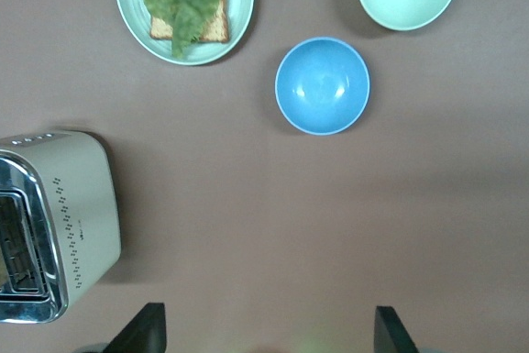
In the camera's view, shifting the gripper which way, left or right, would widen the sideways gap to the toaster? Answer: Right.
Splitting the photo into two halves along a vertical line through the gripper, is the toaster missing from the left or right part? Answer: Right.
